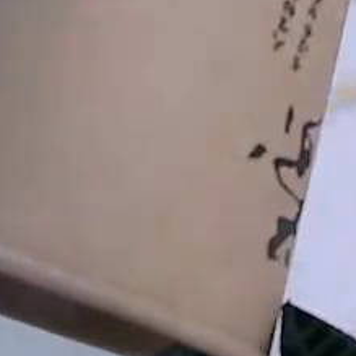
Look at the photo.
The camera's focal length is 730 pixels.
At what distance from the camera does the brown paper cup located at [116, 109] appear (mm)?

109 mm.

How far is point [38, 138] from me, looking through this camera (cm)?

10.7 cm.

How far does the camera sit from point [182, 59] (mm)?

115 mm.

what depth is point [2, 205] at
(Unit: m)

0.103 m.

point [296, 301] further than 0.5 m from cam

No.

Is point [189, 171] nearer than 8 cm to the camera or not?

No.

